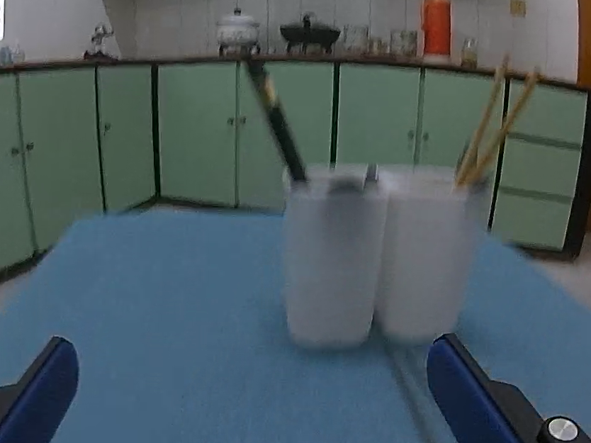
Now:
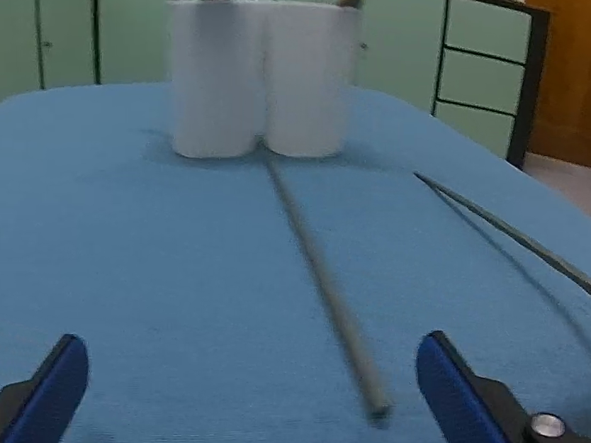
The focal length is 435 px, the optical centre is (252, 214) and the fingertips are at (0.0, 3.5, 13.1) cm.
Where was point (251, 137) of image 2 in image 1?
[370, 324]
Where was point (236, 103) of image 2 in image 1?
[359, 294]
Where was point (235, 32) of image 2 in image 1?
[363, 227]
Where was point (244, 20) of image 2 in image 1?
[371, 215]
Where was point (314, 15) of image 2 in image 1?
[440, 209]
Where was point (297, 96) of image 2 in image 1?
[420, 284]
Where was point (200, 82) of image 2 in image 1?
[325, 275]
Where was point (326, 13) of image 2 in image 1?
[451, 206]
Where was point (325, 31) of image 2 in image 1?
[450, 224]
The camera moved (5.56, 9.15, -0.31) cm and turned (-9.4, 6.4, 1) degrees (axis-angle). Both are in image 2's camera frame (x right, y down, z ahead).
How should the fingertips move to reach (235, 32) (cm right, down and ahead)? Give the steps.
In image 1: (363, 227)
Lens distortion: too large to triangulate
Depth by eye ≈ 29.6 cm
Right of the camera ≈ -1.2 cm
Down from the camera ≈ -13.3 cm
Offset = (right, down, depth) - fingertips = (-1.2, -13.3, 29.6) - (0.0, 3.5, 13.1) = (-1.2, -16.8, 16.5) cm
If I closed now, would that point be between the fingertips? no
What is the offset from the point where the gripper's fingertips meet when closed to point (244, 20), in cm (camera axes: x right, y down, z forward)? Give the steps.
In image 1: (371, 215)
Lens distortion: too large to triangulate
Depth by eye ≈ 29.3 cm
Right of the camera ≈ -0.6 cm
Down from the camera ≈ -14.1 cm
Offset = (right, down, depth) - fingertips = (-0.6, -14.1, 29.3) - (0.0, 3.5, 13.1) = (-0.6, -17.6, 16.2) cm
If I closed now, would that point be between the fingertips? no
